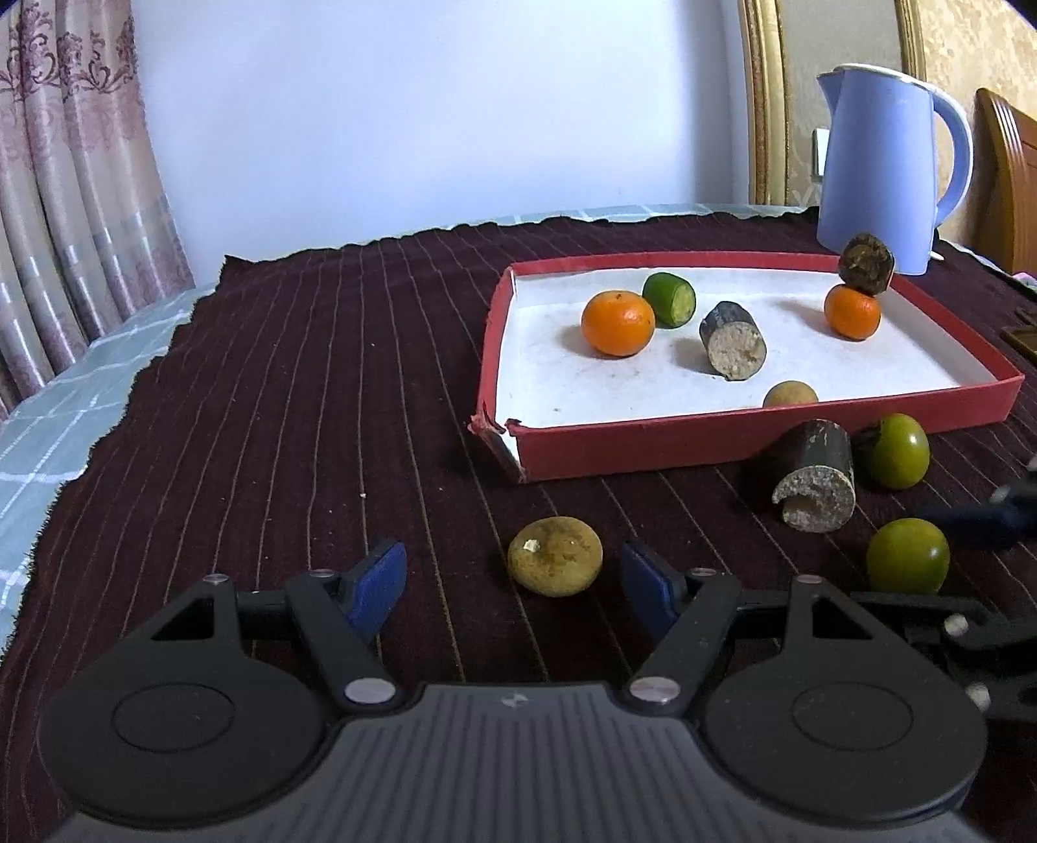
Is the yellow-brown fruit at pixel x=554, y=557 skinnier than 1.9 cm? No
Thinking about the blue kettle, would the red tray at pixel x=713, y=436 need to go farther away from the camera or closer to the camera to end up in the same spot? Farther
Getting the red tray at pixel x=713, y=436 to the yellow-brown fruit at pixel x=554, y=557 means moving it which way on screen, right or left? Left
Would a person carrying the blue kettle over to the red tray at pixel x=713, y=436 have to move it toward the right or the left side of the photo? Left
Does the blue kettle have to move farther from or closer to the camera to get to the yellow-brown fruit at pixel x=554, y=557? Closer
